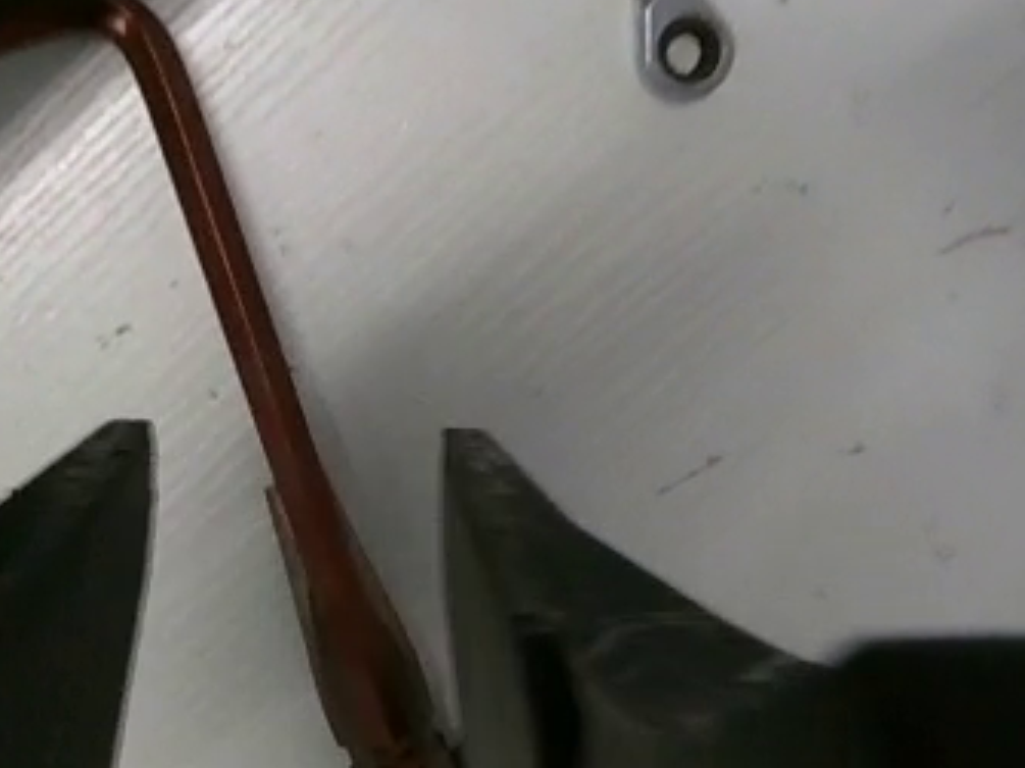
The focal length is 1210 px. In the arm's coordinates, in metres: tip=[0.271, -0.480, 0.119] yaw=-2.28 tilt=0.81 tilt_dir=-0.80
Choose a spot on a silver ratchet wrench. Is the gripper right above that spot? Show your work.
Silver ratchet wrench: pixel (680, 32)
Going straight down, the gripper lands at: (266, 364)
Gap right in the picture ≈ 0.085 m
Gap up in the picture ≈ 0.067 m
Picture right, in the arm's axes = (cos(yaw), sin(yaw)) = (cos(-2.28), sin(-2.28)) = (-0.651, -0.759)
Picture up, in the arm's axes = (-sin(yaw), cos(yaw)) = (0.759, -0.651)
Move = gap right × picture right + gap up × picture up = 0.085 × (-0.651, -0.759) + 0.067 × (0.759, -0.651) = (-0.004, -0.108) m
Goal = tip + move = (0.271, -0.480) + (-0.004, -0.108) = (0.267, -0.588) m
Length of the move = √((-0.004)² + (-0.108)²) = 0.108 m
Lined up (within 0.02 m)? 0.108 ≥ 0.02, so no
